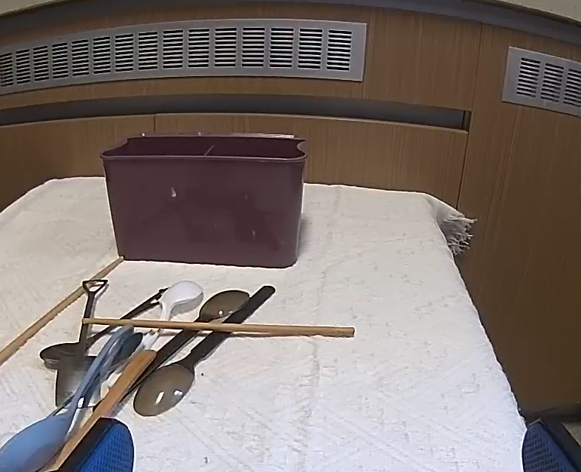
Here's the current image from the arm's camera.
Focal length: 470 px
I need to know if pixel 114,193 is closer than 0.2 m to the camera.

No.

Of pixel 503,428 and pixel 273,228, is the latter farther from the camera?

Yes.

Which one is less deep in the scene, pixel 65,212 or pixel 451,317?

pixel 451,317

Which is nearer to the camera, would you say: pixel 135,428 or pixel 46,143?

pixel 135,428

